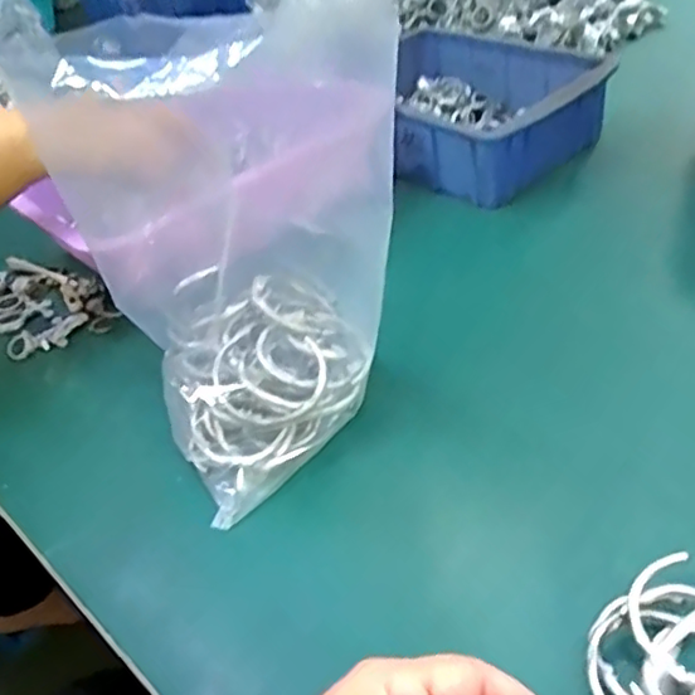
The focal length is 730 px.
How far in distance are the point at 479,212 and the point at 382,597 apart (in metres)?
0.352

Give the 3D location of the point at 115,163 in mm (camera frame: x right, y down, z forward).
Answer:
(-160, -127, 502)

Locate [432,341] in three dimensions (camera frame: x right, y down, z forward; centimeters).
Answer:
(5.4, -0.4, 46.6)

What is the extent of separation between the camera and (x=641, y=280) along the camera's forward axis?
0.509 m

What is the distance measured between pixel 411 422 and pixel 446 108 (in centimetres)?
40.2

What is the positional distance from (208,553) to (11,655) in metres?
0.948

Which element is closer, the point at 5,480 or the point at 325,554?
the point at 325,554

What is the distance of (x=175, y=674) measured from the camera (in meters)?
0.340

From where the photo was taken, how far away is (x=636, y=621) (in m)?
0.311

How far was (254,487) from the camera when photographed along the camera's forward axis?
0.410m

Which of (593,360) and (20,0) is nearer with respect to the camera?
(593,360)

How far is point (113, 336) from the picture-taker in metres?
0.548

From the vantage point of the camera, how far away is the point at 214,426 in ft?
1.429

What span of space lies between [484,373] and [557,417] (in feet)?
0.173

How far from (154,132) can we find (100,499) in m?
0.255

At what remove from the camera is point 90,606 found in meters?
0.371

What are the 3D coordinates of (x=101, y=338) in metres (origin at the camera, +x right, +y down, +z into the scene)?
(-0.187, -0.007, 0.554)

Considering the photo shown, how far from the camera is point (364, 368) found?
1.421 feet

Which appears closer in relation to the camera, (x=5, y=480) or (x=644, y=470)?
(x=644, y=470)

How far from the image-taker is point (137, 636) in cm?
35.4

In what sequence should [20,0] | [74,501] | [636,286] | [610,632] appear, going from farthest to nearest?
[20,0]
[636,286]
[74,501]
[610,632]

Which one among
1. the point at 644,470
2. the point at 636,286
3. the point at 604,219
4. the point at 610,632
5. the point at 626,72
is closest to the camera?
the point at 610,632

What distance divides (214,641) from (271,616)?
0.030 m
